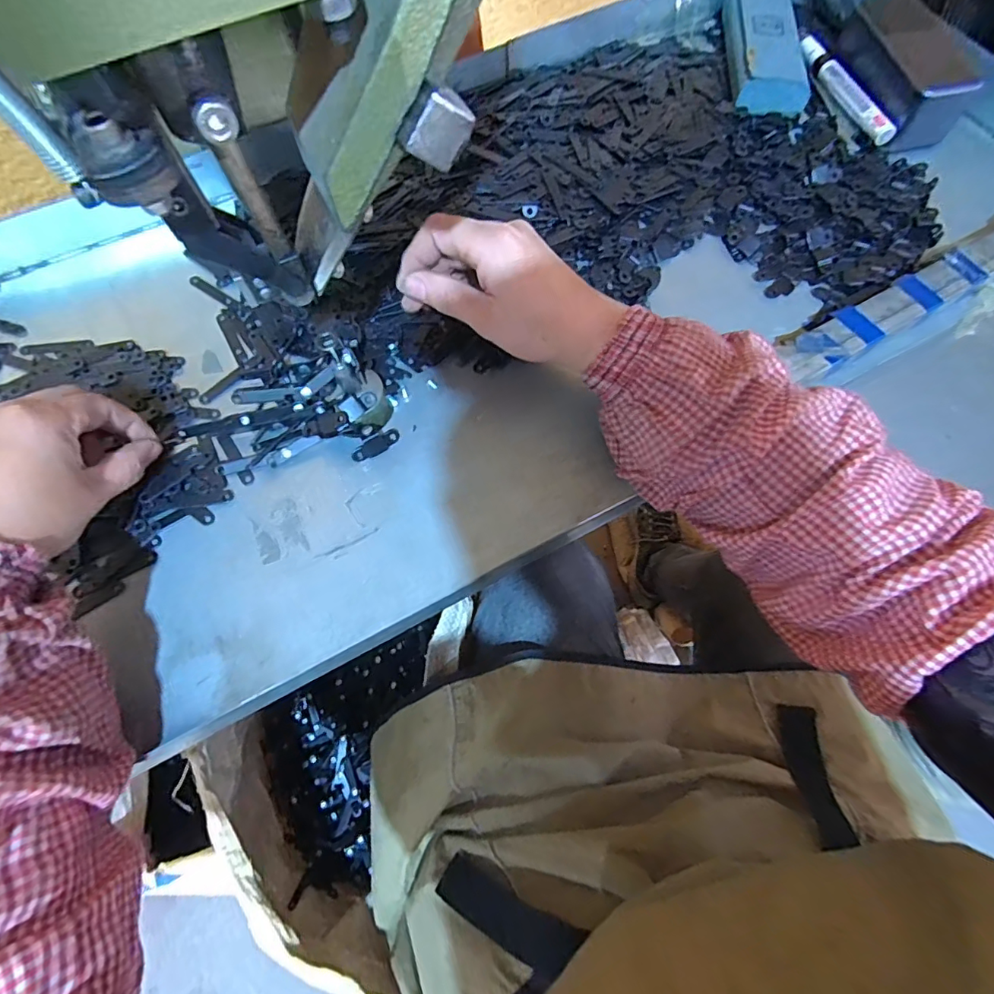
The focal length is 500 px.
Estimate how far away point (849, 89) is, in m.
0.44
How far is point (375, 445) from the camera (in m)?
0.34
